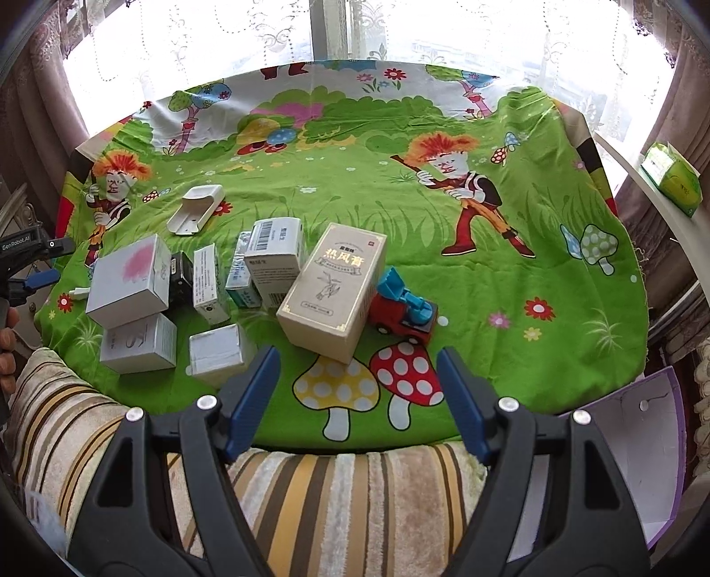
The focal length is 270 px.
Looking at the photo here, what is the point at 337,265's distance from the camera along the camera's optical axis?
0.653 ft

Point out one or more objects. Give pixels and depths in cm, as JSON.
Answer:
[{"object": "tan box", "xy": [331, 291], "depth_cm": 18.6}]

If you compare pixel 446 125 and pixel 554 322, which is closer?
pixel 554 322

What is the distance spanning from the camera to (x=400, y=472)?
0.125 m

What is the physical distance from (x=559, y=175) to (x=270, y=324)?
39.7 centimetres

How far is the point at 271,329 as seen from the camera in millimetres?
224

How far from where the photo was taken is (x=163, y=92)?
1.444ft

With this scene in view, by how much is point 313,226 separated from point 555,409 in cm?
30.2

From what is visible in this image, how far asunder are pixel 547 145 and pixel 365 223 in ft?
0.957

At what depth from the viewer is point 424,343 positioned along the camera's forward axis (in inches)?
8.34

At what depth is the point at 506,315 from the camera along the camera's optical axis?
0.225 m

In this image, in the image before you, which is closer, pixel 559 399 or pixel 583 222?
pixel 559 399

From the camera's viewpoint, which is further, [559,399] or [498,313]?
[498,313]

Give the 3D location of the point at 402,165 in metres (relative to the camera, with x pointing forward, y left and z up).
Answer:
(0.379, -0.063, 0.164)

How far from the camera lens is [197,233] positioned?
0.303 meters

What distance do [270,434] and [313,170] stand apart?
0.343 metres

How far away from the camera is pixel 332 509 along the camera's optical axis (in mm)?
99

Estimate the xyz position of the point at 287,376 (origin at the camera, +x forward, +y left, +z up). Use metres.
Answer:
(0.200, 0.057, -0.079)
